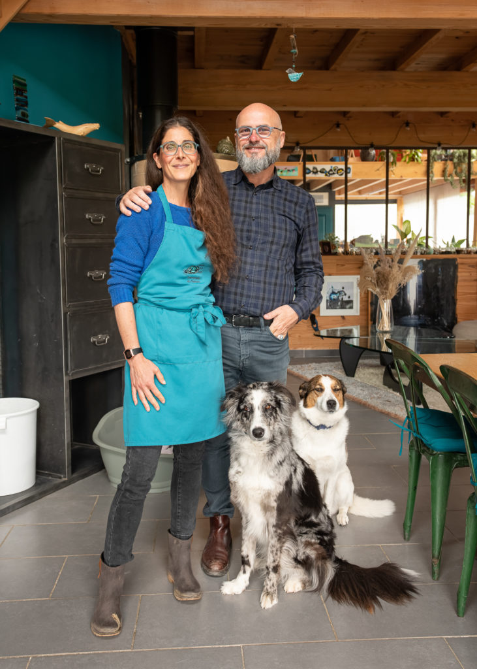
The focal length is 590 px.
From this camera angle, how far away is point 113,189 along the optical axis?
11.4ft

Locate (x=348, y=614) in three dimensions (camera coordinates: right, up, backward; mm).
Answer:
(393, -996, -2102)

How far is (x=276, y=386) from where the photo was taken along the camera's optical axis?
2.15 m

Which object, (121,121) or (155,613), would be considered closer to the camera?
(155,613)

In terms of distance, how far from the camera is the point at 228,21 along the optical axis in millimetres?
4043

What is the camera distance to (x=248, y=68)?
6684 mm

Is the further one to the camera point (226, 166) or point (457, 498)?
point (226, 166)

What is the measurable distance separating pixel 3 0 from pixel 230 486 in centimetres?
296

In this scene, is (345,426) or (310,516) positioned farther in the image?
(345,426)

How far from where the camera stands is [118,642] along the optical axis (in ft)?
6.35

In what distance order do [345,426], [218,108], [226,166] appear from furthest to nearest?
[218,108] → [226,166] → [345,426]

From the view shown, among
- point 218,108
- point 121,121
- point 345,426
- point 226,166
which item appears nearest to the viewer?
point 345,426

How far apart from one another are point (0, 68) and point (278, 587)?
3146 mm

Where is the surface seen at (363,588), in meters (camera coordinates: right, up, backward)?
(0.46, -0.93, -2.16)

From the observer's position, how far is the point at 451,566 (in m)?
2.43

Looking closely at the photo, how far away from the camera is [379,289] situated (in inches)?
218

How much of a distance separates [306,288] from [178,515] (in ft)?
3.35

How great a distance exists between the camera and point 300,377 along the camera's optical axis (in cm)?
618

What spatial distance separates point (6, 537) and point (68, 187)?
70.7 inches

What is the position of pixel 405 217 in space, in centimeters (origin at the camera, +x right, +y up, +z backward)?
(250, 175, -882)

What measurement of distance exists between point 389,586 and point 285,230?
4.67 ft

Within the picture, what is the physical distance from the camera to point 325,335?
597cm

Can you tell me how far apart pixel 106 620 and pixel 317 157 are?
764cm
